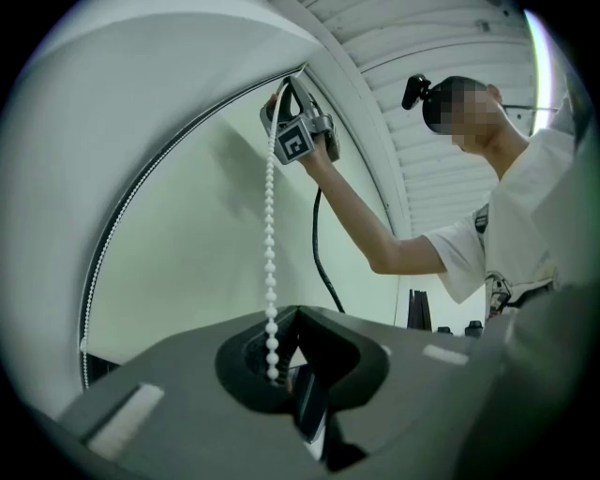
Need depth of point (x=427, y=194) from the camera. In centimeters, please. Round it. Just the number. 143
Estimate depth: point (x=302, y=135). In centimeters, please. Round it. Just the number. 20
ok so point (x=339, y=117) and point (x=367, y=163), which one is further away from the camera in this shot point (x=367, y=163)
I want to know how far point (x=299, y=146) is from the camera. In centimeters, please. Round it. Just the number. 21
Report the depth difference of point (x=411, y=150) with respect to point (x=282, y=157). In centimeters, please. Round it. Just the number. 87
